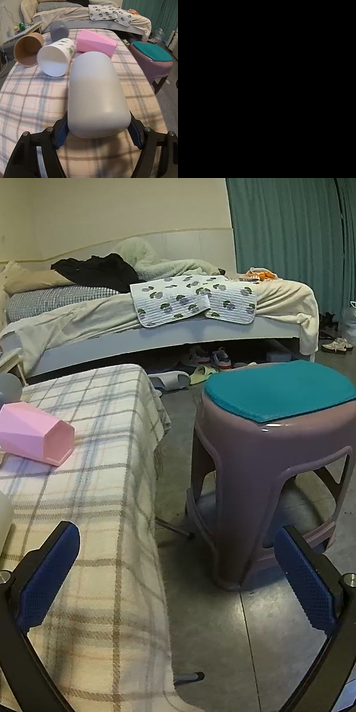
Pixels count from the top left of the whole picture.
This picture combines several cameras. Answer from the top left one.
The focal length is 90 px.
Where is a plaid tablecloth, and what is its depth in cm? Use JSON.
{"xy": [29, 99], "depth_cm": 13.8}
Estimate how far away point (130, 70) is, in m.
0.215
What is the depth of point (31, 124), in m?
0.112
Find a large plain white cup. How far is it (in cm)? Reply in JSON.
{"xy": [96, 93], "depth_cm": 8.6}
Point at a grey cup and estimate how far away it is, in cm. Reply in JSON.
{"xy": [58, 31], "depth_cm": 24.0}
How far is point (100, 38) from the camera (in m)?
0.193
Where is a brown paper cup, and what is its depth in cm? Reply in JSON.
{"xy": [28, 51], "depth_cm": 21.2}
